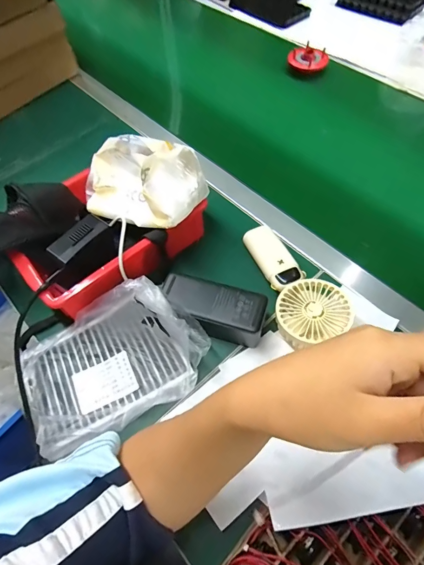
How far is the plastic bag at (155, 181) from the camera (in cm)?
45.0
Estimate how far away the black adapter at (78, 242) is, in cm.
41.1
